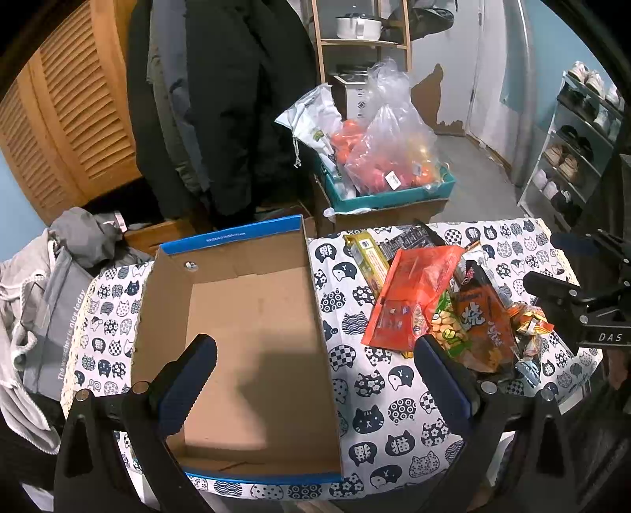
**Report the depth value at point (251, 234). (in inches) Format: JSON**
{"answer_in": 12.7}

**What depth would a depth sensor at the camera report for point (376, 309) (inches)? Format: JSON**
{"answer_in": 12.7}

**depth of point (403, 146)
(in inches) Format: JSON**
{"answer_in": 19.4}

**What distance is point (374, 308) from the camera at (inches)? Format: JSON**
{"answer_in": 12.9}

**What distance separates point (211, 302) from the camera (inches)? Format: JSON**
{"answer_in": 14.9}

